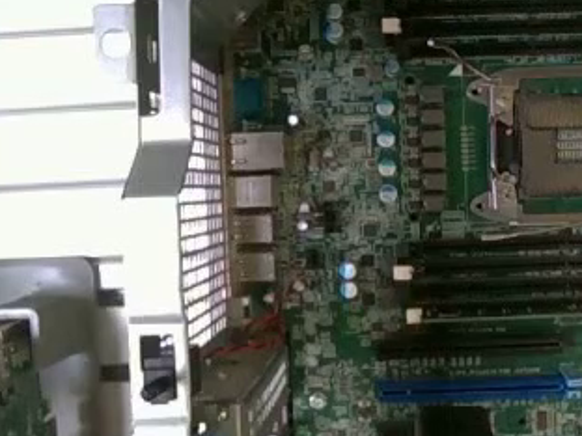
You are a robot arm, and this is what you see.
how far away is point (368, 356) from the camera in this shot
About 14.1 in.
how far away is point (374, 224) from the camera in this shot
About 13.9 in.
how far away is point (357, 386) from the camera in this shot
About 14.1 in.
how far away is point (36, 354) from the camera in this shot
About 14.1 in.
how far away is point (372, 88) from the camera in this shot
About 13.8 in.
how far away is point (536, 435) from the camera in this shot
About 13.6 in.
